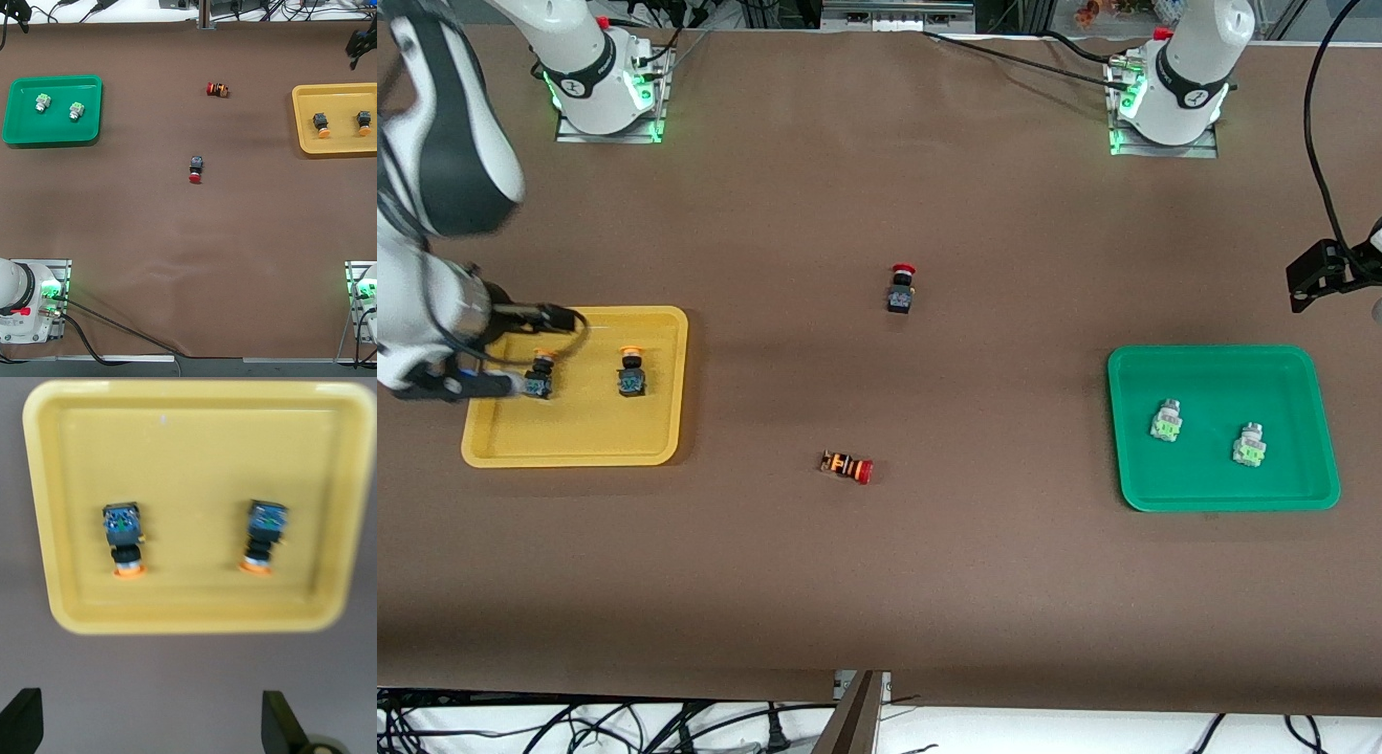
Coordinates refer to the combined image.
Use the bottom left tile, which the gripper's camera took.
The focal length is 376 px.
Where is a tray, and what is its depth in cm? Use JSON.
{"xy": [198, 456], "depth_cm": 38.7}
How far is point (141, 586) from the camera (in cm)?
44.1
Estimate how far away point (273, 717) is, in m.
0.129
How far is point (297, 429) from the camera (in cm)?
38.0
